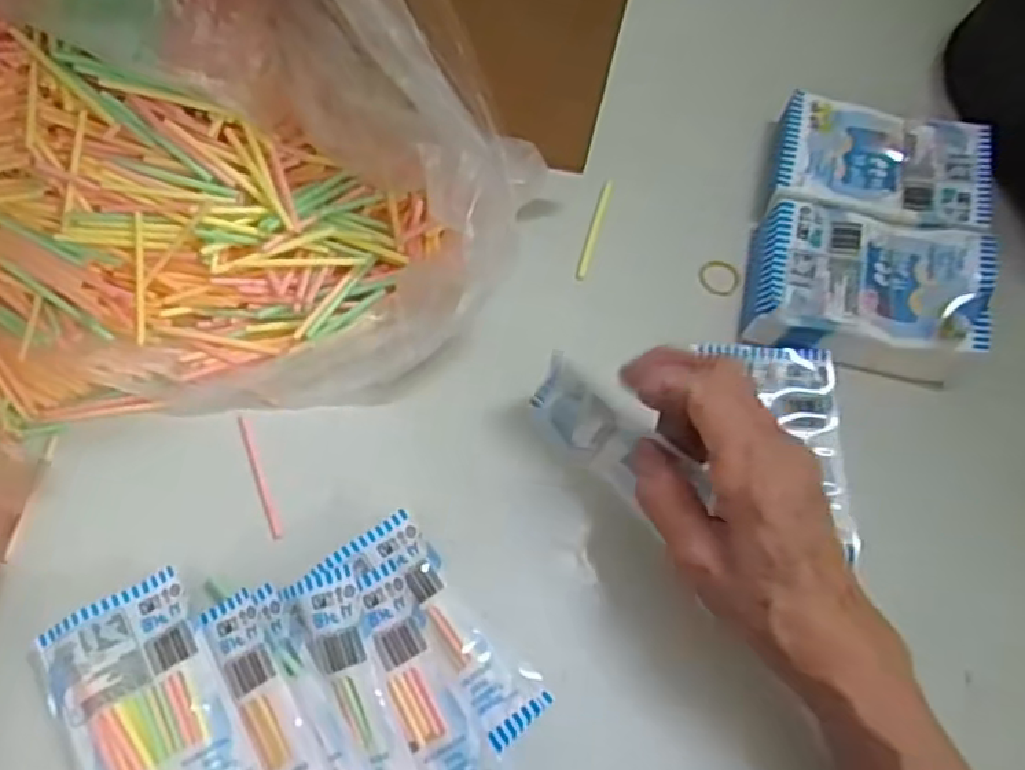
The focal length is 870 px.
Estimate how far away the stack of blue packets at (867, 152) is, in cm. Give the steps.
Endpoints: (774, 148), (993, 177)
Actual span ≈ 12.0 cm
Span in the image = √((993 − 774)² + (177 − 148)²) = 221 px
Distance = focal length × actual span ÷ span in the image = 870 × 12.0 ÷ 221 = 47.2 cm
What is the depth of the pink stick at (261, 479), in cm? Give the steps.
Endpoints: (241, 416), (278, 539)
Actual span ≈ 6.2 cm
Span in the image = √((278 − 241)² + (539 − 416)²) = 128 px
Distance = focal length × actual span ÷ span in the image = 870 × 6.2 ÷ 128 = 42.1 cm
